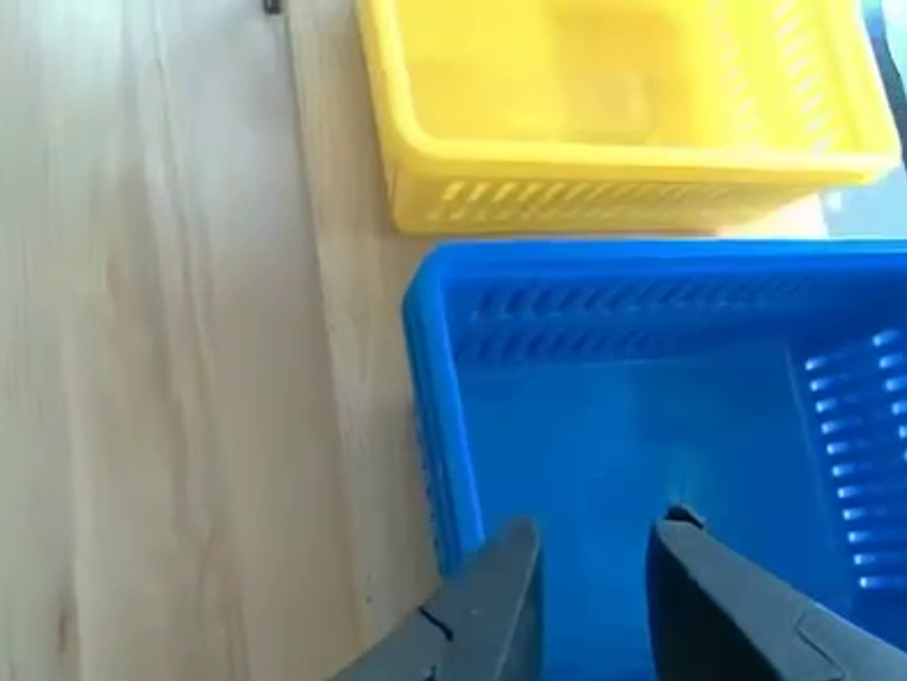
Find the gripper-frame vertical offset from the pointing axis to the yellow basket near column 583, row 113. up 6.4 cm
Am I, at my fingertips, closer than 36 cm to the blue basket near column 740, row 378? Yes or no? yes
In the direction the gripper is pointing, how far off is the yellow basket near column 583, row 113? 23.7 cm
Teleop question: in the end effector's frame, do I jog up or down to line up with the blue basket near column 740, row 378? down
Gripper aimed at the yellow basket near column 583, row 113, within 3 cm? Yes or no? no
